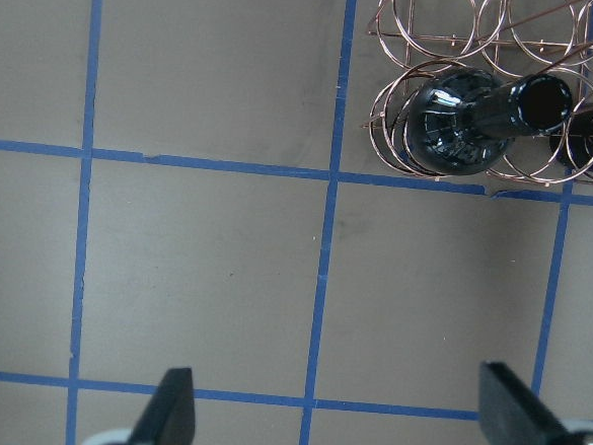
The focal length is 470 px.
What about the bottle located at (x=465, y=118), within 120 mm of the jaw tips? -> Nope.
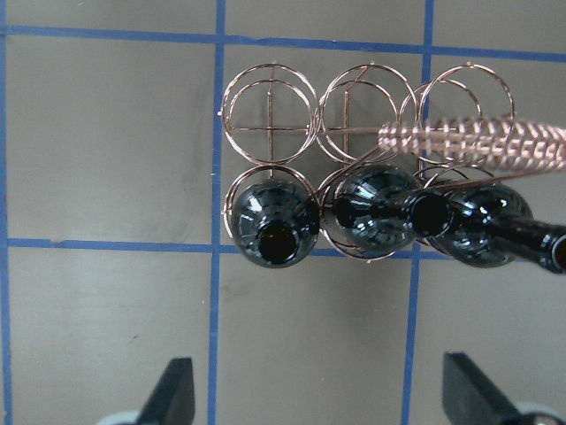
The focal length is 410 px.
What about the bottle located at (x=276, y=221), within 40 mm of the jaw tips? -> Nope.
